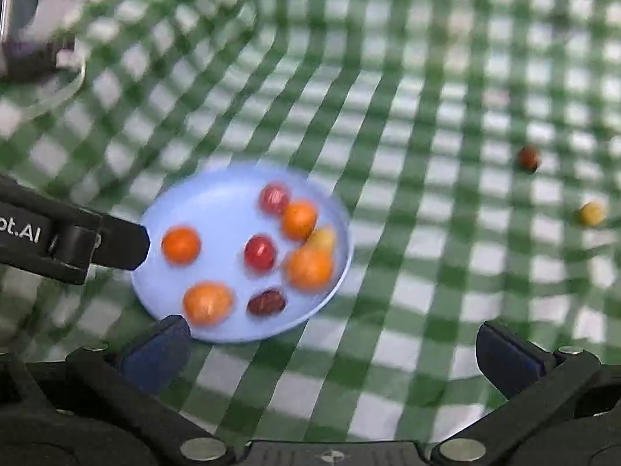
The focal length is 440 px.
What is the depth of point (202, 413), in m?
0.30
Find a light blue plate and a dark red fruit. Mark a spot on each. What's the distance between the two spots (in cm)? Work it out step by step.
Light blue plate: pixel (218, 202), depth ≈ 43.9 cm
Dark red fruit: pixel (261, 250), depth ≈ 37.9 cm
Difference across the image ≈ 7.0 cm
Depth difference = 43.9 - 37.9 = 6.0 cm
Total distance = √(difference across the image² + depth difference²) = √(7.0² + 6.0²) = 9.2 cm
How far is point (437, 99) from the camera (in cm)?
58.2
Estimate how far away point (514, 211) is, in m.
0.44
